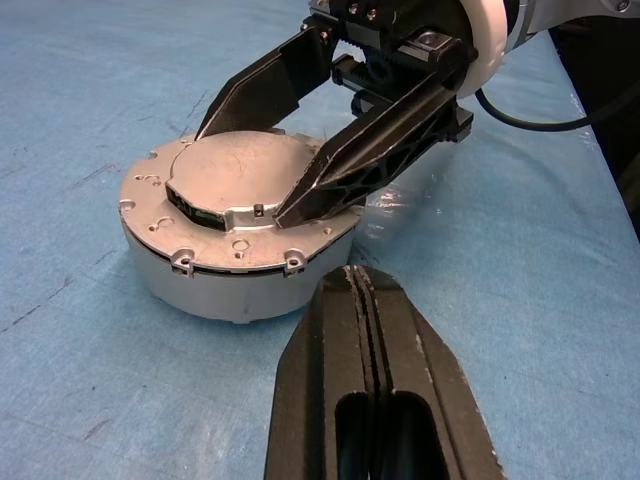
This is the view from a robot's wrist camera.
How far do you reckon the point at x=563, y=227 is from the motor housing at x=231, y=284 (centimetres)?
18.3
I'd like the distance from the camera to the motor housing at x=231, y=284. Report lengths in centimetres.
12.9
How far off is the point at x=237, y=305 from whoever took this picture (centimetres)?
13.7
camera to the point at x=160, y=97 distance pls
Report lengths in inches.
11.1
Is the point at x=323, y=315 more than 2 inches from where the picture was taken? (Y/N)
Y.
